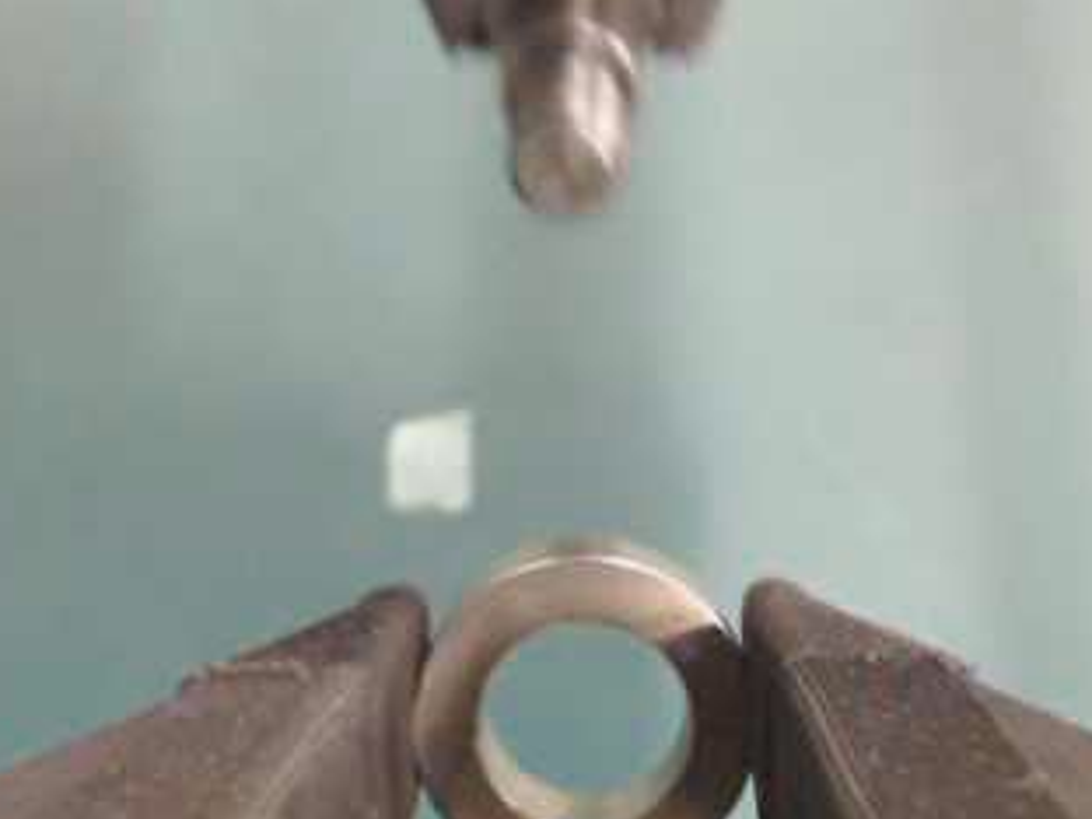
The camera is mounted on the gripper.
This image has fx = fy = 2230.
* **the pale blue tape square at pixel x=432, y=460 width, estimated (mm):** 12
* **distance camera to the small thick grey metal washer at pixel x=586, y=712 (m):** 0.29
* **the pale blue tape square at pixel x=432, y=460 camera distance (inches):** 12
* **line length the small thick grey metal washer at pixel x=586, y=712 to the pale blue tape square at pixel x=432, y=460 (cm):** 4
